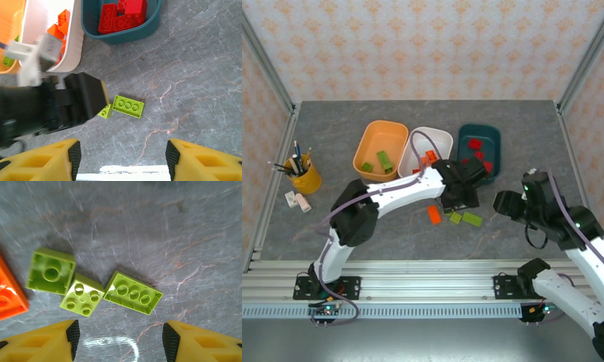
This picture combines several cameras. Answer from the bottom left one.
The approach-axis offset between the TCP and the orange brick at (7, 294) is 3.5 cm.
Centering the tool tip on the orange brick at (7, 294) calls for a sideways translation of 9.8 cm to the left.
